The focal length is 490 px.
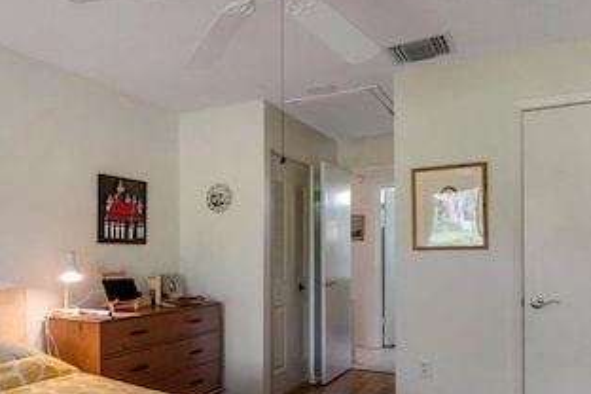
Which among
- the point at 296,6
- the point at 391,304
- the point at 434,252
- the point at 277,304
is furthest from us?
the point at 391,304

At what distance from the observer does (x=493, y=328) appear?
3.22 metres

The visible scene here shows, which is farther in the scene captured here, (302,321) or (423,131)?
(302,321)

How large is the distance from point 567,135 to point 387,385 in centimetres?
258

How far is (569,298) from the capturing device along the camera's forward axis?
10.2ft

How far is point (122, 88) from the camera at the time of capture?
3505mm

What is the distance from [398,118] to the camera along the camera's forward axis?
11.9 ft

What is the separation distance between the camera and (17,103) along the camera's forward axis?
9.13ft

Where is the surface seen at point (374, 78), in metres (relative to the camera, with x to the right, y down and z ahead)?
(0.50, -0.79, 3.68)

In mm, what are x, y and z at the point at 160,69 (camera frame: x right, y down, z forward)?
(-900, -814, 3190)

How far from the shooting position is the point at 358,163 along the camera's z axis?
549 cm

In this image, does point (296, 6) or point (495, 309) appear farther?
point (495, 309)

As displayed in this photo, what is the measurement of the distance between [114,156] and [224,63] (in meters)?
1.06

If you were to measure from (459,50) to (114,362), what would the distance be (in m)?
2.78

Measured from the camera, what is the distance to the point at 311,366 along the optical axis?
15.1 ft

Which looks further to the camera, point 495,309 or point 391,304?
point 391,304

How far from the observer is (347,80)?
12.0ft

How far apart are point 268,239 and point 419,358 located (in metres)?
1.38

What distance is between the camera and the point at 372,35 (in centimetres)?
299

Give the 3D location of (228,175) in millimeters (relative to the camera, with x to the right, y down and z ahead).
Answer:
(-576, -161, 4006)

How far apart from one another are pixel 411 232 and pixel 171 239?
1.89 meters

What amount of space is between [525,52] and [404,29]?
0.88m

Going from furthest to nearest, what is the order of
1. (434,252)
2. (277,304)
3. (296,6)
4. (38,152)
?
(277,304) > (434,252) > (38,152) > (296,6)
